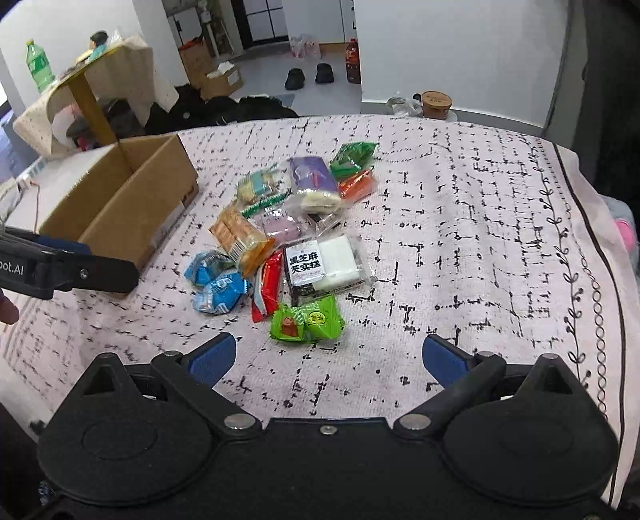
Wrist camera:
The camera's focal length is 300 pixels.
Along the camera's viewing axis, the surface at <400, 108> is 110.0 centimeters out.
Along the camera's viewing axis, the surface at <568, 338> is 19.1 centimeters out.
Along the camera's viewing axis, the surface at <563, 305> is 20.7 centimeters out.
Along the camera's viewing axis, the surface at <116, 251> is 26.9 centimeters out.
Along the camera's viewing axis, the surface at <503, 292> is 22.8 centimeters out.
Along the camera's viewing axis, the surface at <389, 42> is 99.6 centimeters out.
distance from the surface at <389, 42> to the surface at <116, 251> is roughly 128.0 centimeters
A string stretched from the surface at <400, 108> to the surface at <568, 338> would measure 115.7 centimeters.
